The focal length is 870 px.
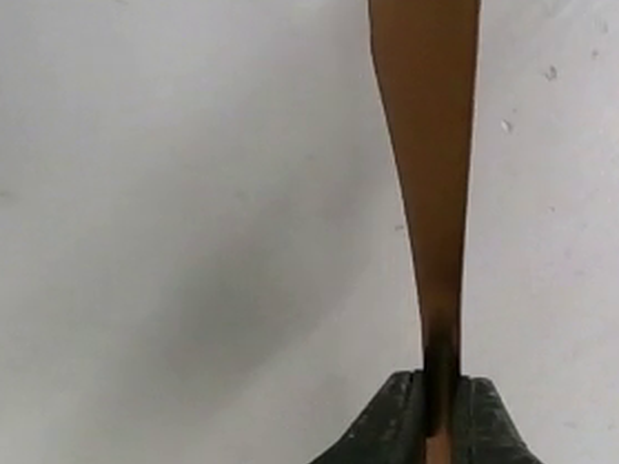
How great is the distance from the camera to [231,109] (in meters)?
0.17

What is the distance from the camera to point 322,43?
0.17m

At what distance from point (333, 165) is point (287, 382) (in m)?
0.05

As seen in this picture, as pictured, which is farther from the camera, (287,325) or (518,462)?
(287,325)

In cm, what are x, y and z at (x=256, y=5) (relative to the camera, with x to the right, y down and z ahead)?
(-0.9, -4.1, 16.8)

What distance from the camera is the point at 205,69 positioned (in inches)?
6.80

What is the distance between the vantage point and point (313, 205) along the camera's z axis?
0.593 ft

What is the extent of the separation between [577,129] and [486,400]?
72mm

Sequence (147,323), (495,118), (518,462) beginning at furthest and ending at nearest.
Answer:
1. (147,323)
2. (495,118)
3. (518,462)

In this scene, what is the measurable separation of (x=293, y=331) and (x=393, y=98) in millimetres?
83

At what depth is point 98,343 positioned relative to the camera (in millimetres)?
195

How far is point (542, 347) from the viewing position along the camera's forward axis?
189mm

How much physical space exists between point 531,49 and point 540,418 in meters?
0.09

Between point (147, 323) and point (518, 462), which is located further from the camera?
point (147, 323)

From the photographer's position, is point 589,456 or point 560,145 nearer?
point 560,145

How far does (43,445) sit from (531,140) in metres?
0.13

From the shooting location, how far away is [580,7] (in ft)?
0.54

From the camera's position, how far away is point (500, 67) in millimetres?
168

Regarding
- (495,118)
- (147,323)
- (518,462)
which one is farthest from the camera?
(147,323)

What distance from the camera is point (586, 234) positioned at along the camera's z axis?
0.18 m

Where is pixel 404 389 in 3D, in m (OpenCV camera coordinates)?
(0.015, 0.024, 0.133)

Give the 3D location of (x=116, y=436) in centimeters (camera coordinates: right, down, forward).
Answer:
(-4.3, 4.6, 20.3)

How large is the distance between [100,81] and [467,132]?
0.08 metres
